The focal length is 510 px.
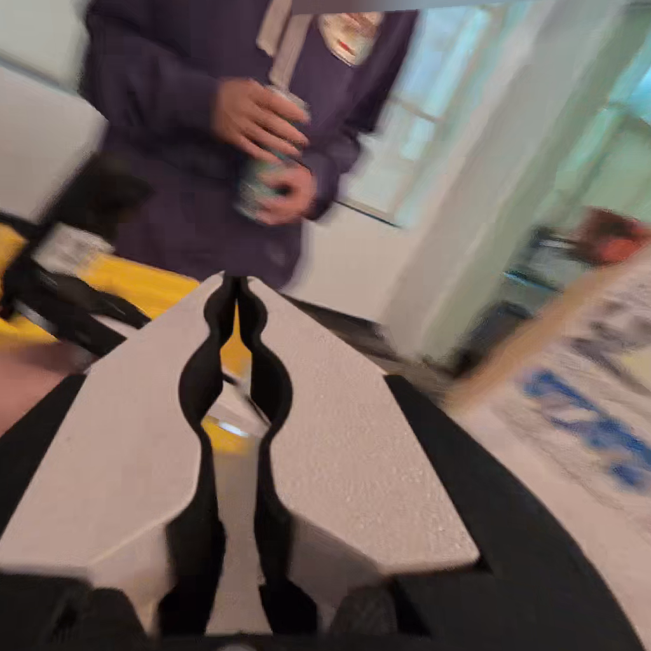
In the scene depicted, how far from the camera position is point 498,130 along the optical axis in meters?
3.50

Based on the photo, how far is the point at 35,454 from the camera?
0.236ft

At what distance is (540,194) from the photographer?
3575 mm

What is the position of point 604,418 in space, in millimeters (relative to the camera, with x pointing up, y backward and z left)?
(-71, -446, -210)

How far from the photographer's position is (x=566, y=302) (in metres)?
0.52

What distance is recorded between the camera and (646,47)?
3584 mm

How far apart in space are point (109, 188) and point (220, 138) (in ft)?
1.39

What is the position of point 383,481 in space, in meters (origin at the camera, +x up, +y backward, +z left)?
(-0.022, -0.077, -0.007)

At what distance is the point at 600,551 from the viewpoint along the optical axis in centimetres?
39.8

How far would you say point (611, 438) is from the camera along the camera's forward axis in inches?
17.15

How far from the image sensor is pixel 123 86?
2.091 ft

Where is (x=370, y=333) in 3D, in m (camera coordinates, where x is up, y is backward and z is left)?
(-0.039, -3.867, -0.268)

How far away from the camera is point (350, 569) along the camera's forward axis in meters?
0.07
